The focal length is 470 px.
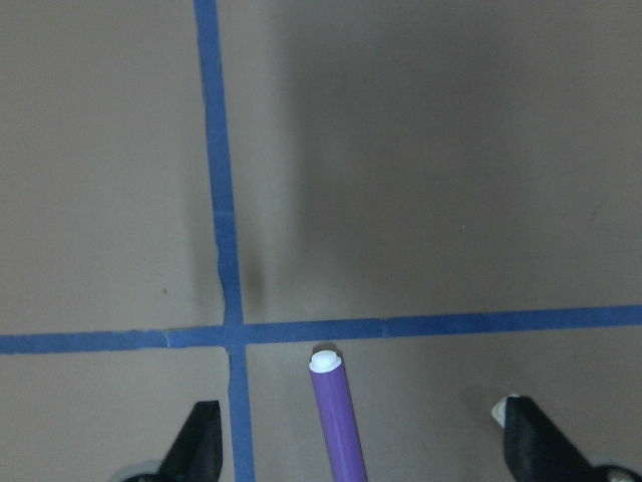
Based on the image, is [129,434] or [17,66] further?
[129,434]

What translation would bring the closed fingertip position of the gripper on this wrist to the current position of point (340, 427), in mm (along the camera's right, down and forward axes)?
(-5, 29, 58)

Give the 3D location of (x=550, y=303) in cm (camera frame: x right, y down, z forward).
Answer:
(10.7, 2.9, 21.9)

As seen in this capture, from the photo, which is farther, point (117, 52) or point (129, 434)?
point (129, 434)

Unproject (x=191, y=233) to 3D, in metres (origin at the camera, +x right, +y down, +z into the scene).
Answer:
(-0.061, -0.004, 0.215)

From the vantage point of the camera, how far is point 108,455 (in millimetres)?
227

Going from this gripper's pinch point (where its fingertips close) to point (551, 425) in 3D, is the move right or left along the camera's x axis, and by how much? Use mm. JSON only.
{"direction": "right", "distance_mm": 49}

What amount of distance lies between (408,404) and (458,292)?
5.9 cm

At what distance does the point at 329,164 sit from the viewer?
21.1 cm

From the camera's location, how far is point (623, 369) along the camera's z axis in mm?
223

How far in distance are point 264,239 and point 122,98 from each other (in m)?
0.09

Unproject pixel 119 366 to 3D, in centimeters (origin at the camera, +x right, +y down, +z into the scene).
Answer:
(-9.7, 5.9, 22.2)

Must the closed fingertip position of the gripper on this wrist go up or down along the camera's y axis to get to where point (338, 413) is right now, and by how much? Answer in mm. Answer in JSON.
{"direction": "down", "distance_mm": 22}

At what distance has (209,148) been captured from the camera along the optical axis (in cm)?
21.0

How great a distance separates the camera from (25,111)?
208 millimetres

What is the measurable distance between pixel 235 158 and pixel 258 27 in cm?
5.8

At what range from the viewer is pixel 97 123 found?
0.21 m

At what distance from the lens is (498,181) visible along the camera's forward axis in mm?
212

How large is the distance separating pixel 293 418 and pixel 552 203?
0.520ft

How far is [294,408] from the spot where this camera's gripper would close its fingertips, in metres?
0.07

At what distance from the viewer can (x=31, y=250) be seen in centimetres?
21.6

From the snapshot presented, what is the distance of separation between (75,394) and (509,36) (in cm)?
26.0

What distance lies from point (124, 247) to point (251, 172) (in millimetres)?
69

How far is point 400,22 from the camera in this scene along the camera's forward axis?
20.4 cm
